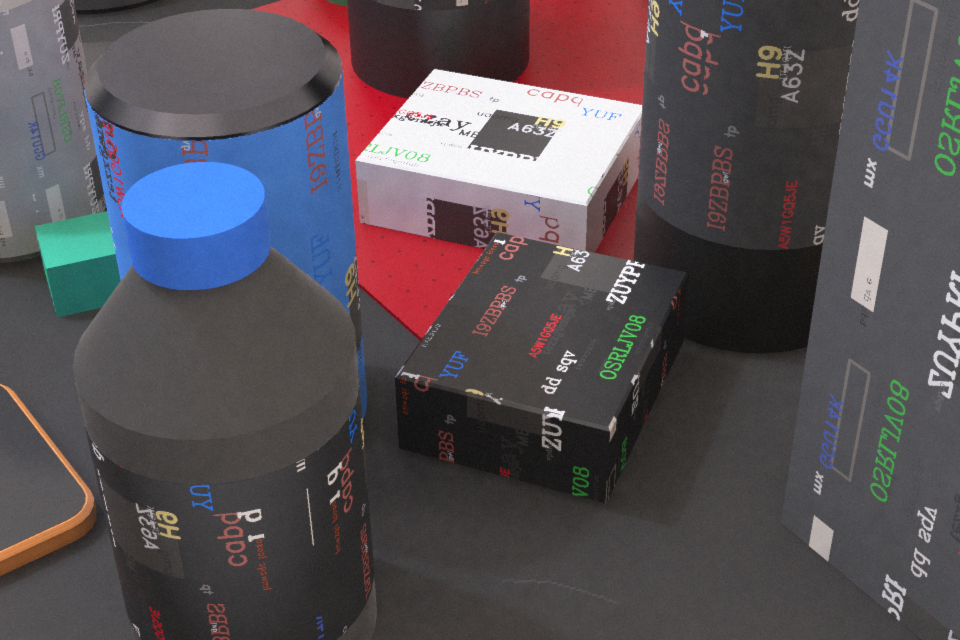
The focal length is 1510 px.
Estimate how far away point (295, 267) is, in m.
0.342
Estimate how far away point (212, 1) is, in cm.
69.6
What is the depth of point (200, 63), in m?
0.386
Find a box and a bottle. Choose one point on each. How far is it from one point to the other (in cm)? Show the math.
Box: at (500, 163), depth ~ 52.3 cm
Bottle: at (226, 425), depth ~ 31.9 cm
Gap across the image ~ 9.7 cm
Depth gap = 52.3 - 31.9 = 20.4 cm
Straight-line distance = sqrt(gap across the image**2 + depth gap**2) = sqrt(9.7**2 + 20.4**2) = 22.6 cm
